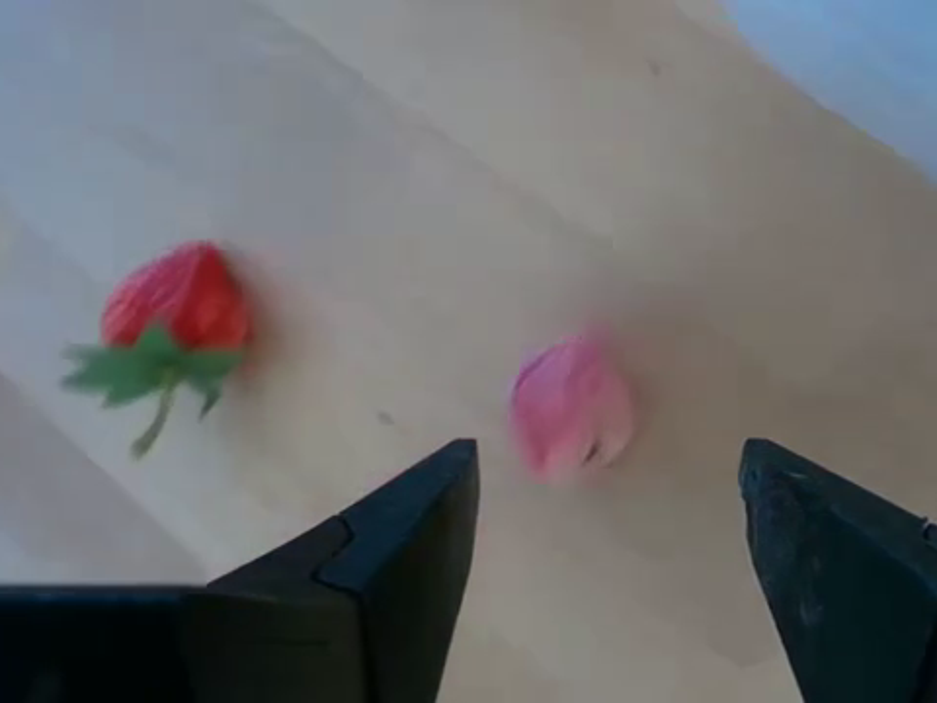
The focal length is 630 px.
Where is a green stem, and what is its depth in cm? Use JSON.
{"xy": [141, 448], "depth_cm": 18.7}
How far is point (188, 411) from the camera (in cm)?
18.0
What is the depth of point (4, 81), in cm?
19.2
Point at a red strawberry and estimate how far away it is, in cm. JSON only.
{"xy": [174, 323], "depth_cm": 14.7}
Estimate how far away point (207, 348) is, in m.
0.152
